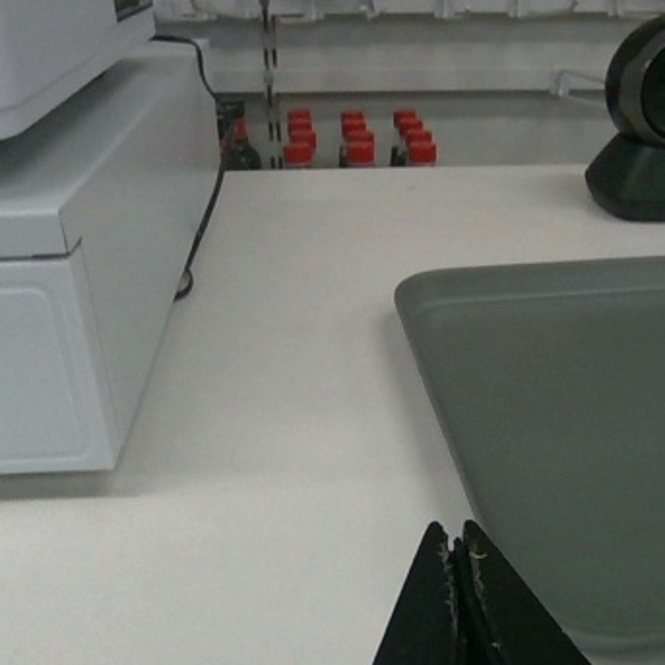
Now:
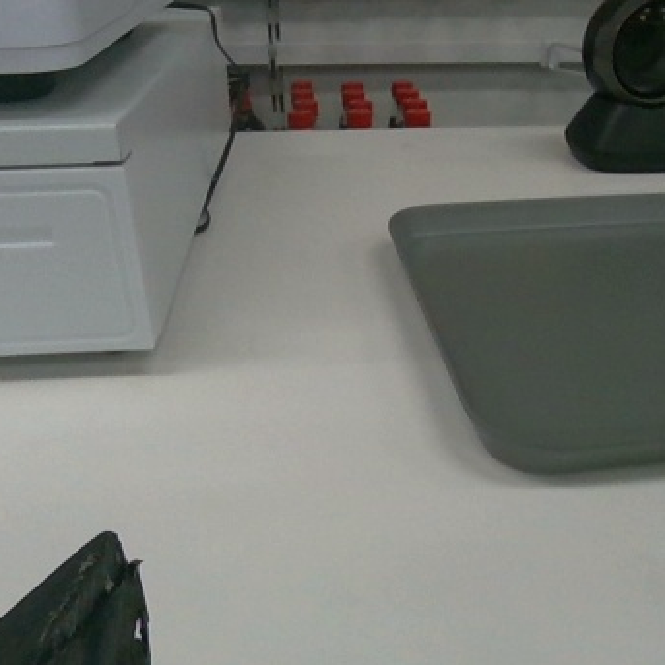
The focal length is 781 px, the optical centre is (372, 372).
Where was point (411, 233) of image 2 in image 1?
[421, 303]
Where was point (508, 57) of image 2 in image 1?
[516, 84]
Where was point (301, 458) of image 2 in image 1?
[290, 625]
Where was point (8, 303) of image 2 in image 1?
out of view
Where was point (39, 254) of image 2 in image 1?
out of view
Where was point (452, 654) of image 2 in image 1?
out of view
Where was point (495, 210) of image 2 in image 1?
[516, 274]
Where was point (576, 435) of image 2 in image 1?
[633, 590]
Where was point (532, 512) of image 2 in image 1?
out of view
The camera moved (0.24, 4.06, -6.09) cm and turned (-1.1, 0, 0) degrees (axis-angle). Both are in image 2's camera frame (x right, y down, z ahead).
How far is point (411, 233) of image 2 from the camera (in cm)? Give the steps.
In image 1: (421, 303)
Lens distortion: small
Without the rotation = (421, 303) rotated by (1.1, 0, 0) degrees = (421, 288)
Shift in y = 288 - 233 = 55 px
Pixels from centre = 288 - 372 = -84 px
Depth = (focal length * move down - pixels from centre * move ahead) / shift = (781 * 4.06 - (-84) * (-6.09)) / 55 = (3170.86 - 511.56) / 55 = 2659.3 / 55 = 48.4 cm
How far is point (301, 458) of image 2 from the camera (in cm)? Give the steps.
In image 1: (290, 625)
Lens distortion: small
Without the rotation = (290, 625) rotated by (1.1, 0, 0) degrees = (290, 609)
Shift in y = 609 - 458 = 151 px
Pixels from centre = 609 - 372 = 237 px
Depth = (focal length * move down - pixels from centre * move ahead) / shift = (781 * 4.06 - 237 * (-6.09)) / 151 = (3170.86 - (-1443.33)) / 151 = 4614.19 / 151 = 30.6 cm
